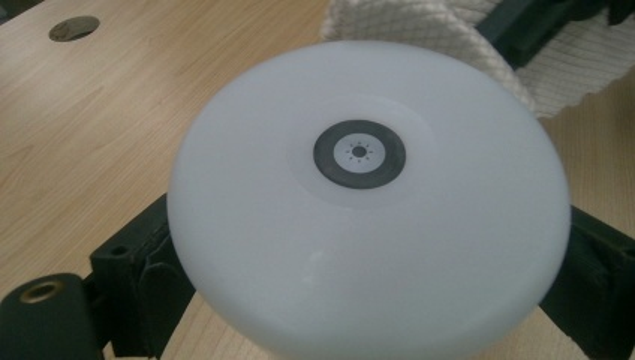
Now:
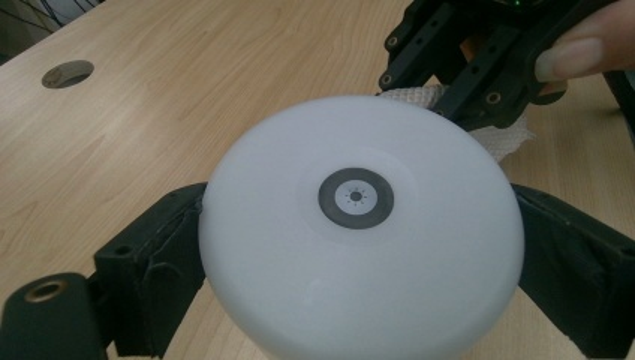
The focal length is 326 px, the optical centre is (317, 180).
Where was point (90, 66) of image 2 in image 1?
[97, 22]
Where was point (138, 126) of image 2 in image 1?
[136, 80]
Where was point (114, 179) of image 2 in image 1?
[107, 128]
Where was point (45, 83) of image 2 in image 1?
[52, 36]
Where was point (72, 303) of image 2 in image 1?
on the gripper
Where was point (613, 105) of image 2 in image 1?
out of view
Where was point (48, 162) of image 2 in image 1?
[47, 110]
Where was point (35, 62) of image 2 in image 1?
[44, 16]
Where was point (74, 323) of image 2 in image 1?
on the gripper
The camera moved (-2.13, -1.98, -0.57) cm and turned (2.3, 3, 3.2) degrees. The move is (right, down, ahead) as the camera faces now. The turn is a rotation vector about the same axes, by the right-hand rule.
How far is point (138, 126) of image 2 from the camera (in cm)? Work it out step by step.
Match in image 1: (136, 80)
Lens distortion: small
Corrected for the turn = (136, 80) rotated by (-2.3, -3, -3.2) degrees = (110, 102)
Disparity in x = 110 - 138 = -28 px
Pixels from centre = 110 - 317 = -207 px
Depth = (focal length · move right - pixels from centre · move ahead) / disparity = (326 · (-2.13) - (-207) · (-0.57)) / (-28) = (-694.38 - 117.99) / (-28) = -812.37 / (-28) = 29.0 cm
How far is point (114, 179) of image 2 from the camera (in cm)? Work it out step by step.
Match in image 1: (107, 128)
Lens distortion: small
Corrected for the turn = (107, 128) rotated by (-2.3, -3, -3.2) degrees = (81, 152)
Disparity in x = 81 - 114 = -33 px
Pixels from centre = 81 - 317 = -236 px
Depth = (focal length · move right - pixels from centre · move ahead) / disparity = (326 · (-2.13) - (-236) · (-0.57)) / (-33) = (-694.38 - 134.52) / (-33) = -828.9 / (-33) = 25.1 cm
